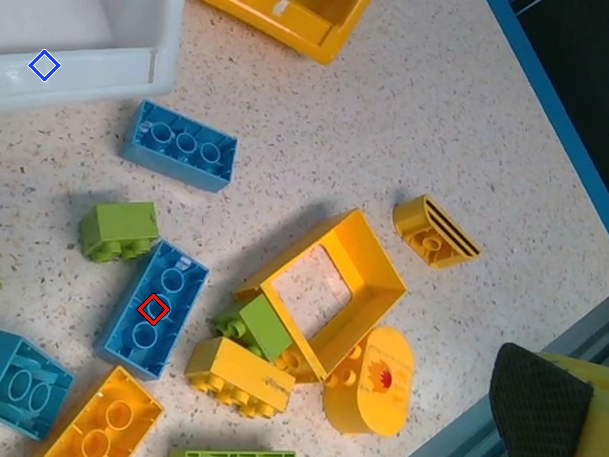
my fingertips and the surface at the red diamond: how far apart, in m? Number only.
0.199
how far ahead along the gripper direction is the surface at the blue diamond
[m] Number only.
0.198
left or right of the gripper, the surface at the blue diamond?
left
